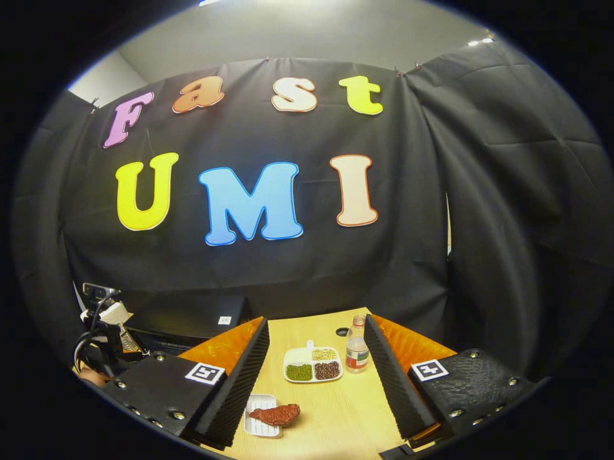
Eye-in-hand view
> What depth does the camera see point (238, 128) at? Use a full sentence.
Point (238, 128) is at a depth of 62.8 cm.
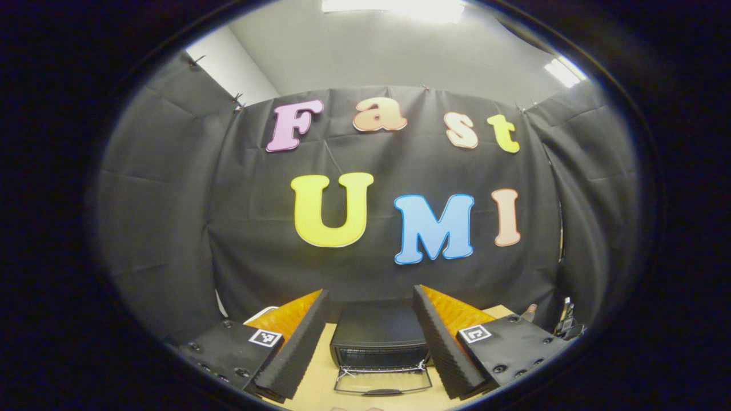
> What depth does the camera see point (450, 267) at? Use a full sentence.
Point (450, 267) is at a depth of 69.2 cm.
